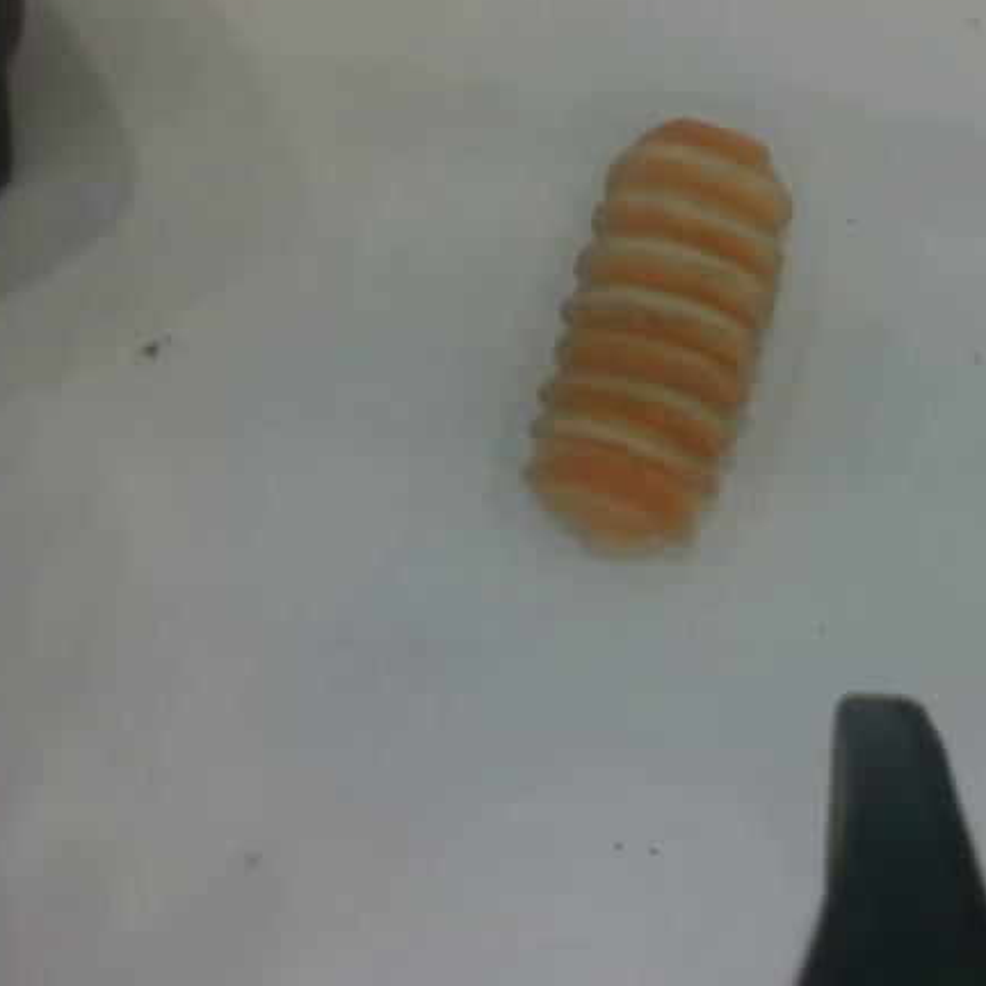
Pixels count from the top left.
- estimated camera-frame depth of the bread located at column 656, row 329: 16.8 in
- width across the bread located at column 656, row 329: 2.5 in
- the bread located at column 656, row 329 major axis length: 5.7 in
